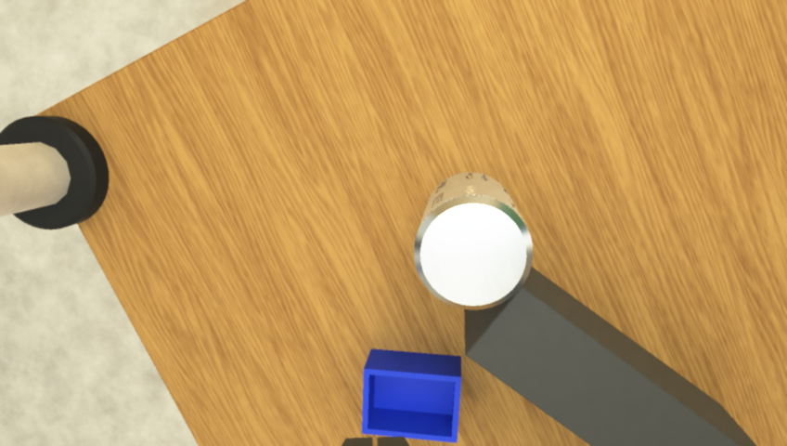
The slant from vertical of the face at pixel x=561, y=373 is 90 deg.
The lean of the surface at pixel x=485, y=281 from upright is 90 deg.
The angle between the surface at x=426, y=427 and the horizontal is 90 deg.
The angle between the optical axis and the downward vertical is 13 deg.
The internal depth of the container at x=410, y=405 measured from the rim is 3.2 centimetres.
